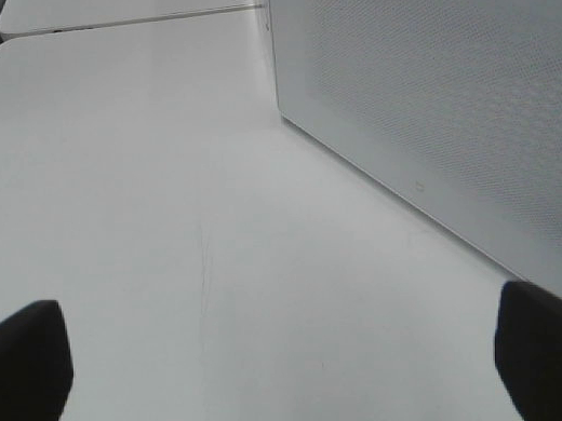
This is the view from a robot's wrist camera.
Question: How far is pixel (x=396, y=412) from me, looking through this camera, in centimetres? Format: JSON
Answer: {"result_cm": 35.8}

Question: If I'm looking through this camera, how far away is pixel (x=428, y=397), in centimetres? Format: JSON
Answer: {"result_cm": 36.3}

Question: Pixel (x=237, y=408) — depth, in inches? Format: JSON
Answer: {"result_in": 14.5}

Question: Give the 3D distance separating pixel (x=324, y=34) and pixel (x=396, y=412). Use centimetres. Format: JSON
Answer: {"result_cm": 28.7}

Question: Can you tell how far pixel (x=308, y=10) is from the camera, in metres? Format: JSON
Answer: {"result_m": 0.423}

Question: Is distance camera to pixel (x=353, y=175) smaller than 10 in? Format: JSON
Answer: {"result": false}

